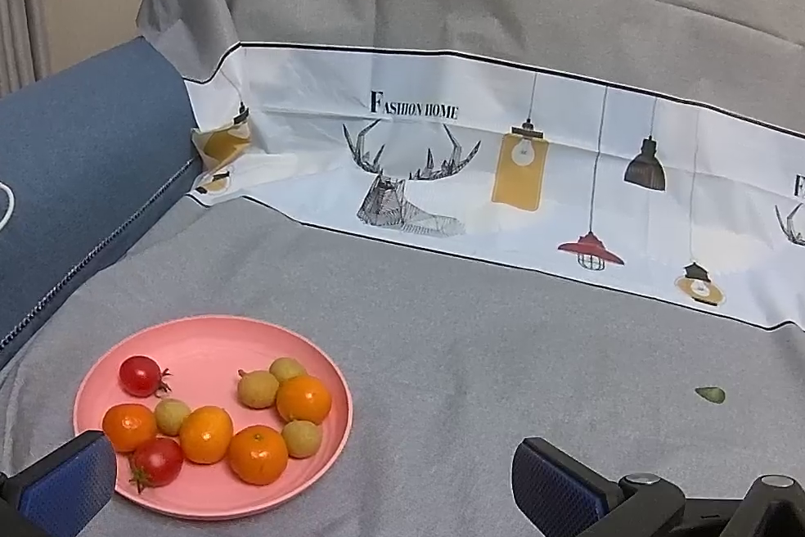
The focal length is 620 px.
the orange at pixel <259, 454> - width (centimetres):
3.8
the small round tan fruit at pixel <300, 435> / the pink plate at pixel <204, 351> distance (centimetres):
12.6
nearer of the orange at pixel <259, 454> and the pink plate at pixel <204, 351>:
orange
